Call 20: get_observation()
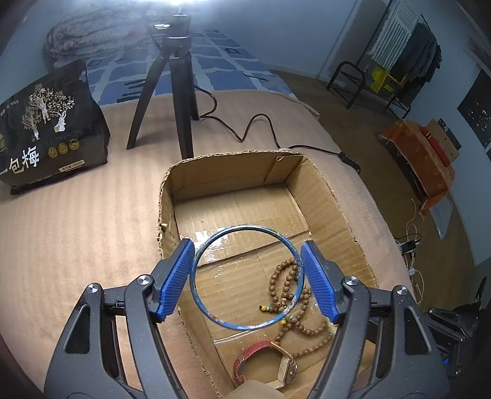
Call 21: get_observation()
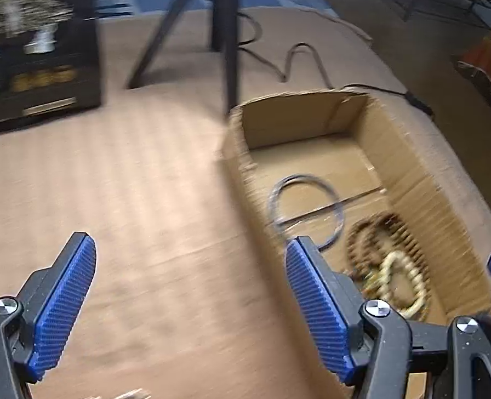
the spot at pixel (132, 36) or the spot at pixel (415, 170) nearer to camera the spot at pixel (415, 170)
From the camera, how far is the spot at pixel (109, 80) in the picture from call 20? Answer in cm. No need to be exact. 35 cm
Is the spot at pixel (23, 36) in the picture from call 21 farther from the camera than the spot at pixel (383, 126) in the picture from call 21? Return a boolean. false
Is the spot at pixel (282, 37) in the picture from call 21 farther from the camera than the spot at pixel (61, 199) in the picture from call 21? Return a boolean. true
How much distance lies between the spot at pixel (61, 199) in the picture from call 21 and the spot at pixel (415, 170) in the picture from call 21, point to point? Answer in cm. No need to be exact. 32 cm
